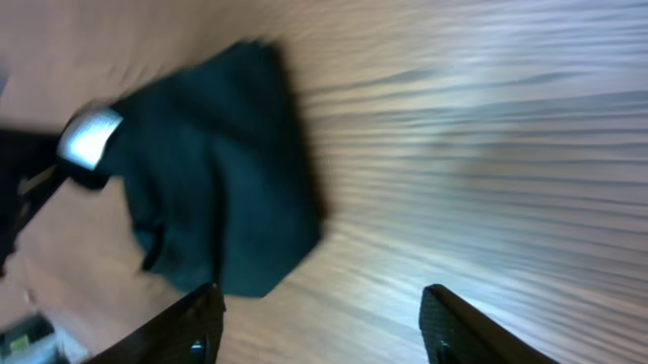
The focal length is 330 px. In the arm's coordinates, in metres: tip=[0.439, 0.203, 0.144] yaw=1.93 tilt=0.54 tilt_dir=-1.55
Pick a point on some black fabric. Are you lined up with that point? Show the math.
Black fabric: pixel (206, 156)
Spot straight below the gripper: (432, 183)
Error right in the image ~ -0.153 m
Error up in the image ~ 0.014 m
Image right, in the arm's axes = (cos(yaw), sin(yaw)) = (cos(1.93), sin(1.93)) = (-0.352, 0.936)
Image up, in the arm's axes = (-sin(yaw), cos(yaw)) = (-0.936, -0.352)
Move = error right * image right + error up * image up = -0.153 * (-0.352, 0.936) + 0.014 * (-0.936, -0.352) = (0.041, -0.148) m
Target = tip + move = (0.439, 0.203) + (0.041, -0.148) = (0.480, 0.055) m
Distance to move = sqrt(0.041**2 + (-0.148)**2) = 0.154 m
Lined up (within 0.02 m)? 0.154 >= 0.02, so no
